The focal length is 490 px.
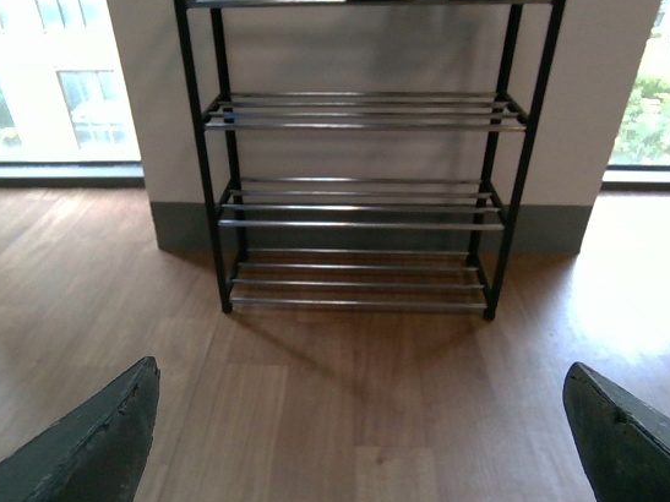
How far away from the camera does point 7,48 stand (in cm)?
133.6

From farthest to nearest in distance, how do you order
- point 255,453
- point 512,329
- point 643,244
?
point 643,244 > point 512,329 > point 255,453

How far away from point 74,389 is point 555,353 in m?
0.79

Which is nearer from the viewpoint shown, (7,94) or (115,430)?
(115,430)

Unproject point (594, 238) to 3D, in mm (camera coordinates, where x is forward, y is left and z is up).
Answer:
(1187, -626, 31)

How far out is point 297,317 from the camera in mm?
913

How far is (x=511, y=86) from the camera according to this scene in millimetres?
918

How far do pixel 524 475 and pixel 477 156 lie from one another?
63.9 centimetres

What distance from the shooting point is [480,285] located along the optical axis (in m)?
0.98

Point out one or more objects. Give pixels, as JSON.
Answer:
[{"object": "shoe rack", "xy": [358, 200]}]

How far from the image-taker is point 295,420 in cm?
71.3

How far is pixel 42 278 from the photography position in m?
1.01

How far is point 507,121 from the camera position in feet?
2.96

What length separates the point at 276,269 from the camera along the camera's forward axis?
1.06 meters

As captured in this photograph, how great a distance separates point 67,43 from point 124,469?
1.55 metres

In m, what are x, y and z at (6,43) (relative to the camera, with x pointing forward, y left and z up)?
(1.331, 0.908, 0.575)

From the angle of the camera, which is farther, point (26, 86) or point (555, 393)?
point (26, 86)

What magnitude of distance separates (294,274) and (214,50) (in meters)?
0.46
